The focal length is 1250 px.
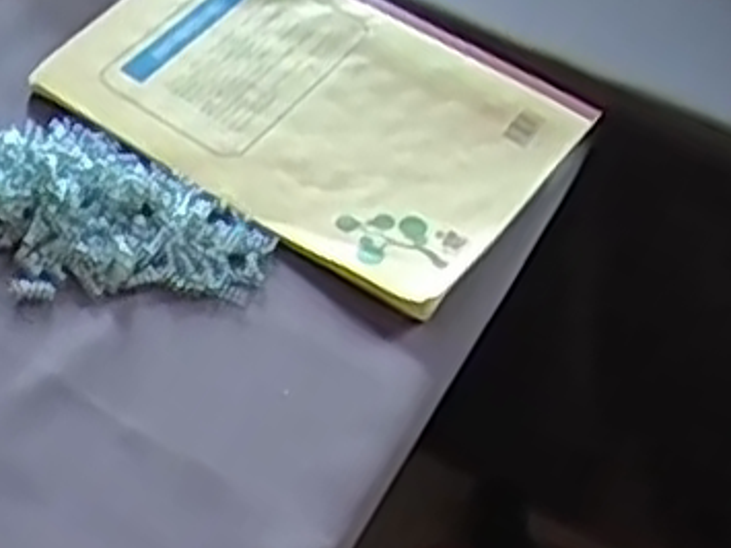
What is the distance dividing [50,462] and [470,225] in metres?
0.200

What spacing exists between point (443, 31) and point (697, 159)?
0.129 meters

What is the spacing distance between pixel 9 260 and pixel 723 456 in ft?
1.480

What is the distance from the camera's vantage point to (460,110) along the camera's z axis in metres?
0.549

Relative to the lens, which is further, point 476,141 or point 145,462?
point 476,141

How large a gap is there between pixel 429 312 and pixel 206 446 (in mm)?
107

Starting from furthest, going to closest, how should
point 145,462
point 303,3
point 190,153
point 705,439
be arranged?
1. point 705,439
2. point 303,3
3. point 190,153
4. point 145,462

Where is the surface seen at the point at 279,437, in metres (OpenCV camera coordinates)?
(-0.030, 0.057, 0.432)

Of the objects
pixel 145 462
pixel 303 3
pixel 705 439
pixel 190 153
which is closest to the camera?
pixel 145 462

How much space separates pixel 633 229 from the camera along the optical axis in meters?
0.643

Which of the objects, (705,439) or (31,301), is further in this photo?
(705,439)

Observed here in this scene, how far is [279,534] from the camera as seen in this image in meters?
0.408

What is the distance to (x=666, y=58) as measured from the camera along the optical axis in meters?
0.735

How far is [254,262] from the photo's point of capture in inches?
19.26

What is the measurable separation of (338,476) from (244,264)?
0.334ft

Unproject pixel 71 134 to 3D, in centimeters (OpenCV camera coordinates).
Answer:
(-12.3, -5.8, 51.0)

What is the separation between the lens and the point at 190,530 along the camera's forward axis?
404mm

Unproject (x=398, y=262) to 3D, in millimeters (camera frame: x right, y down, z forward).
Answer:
(12, -5, 497)

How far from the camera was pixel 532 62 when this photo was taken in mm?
584

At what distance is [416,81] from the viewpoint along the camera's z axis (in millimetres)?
564

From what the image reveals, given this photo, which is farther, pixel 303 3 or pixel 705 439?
pixel 705 439

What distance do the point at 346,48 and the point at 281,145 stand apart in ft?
0.219

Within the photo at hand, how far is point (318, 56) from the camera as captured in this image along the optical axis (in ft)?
1.865
